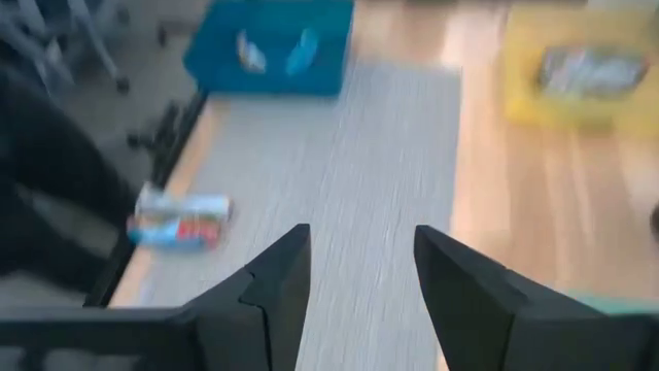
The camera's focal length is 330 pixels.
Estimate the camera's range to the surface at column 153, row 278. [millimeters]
Its depth is about 413 millimeters.
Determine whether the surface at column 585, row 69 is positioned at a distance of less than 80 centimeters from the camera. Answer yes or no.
Yes
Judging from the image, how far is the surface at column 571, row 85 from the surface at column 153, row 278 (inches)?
~24.8 inches
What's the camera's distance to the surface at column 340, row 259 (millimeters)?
Looks like 401 millimeters.
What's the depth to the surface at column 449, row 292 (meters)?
0.079 meters or so.
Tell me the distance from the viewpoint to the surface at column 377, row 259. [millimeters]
Around 397 millimeters.
